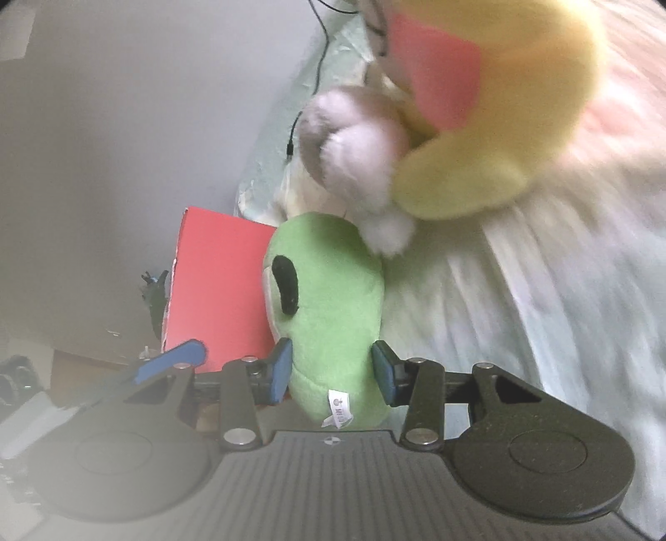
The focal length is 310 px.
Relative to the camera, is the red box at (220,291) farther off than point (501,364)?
yes
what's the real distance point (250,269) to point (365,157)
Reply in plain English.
Point (250,269) and point (365,157) sit about 216 mm from each other.
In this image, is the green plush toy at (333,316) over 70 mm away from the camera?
yes
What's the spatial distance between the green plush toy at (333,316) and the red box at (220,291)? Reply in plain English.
The segment joining the green plush toy at (333,316) and the red box at (220,291) has a length of 177 mm.
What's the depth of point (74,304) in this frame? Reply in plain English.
Point (74,304) has a depth from the camera of 1161 mm.
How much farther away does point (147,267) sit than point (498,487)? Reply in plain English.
The camera's distance to point (147,267) is greater than its distance to point (498,487) by 1009 mm.
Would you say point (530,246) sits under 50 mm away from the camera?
no
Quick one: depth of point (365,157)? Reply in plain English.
From the look of it, point (365,157) is 133 mm from the camera.
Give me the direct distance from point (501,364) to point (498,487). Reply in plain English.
Measured point to point, point (501,364) and point (498,487) are 99 mm apart.
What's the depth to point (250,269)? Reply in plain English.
The distance between the lens and point (250,269) is 318 mm.
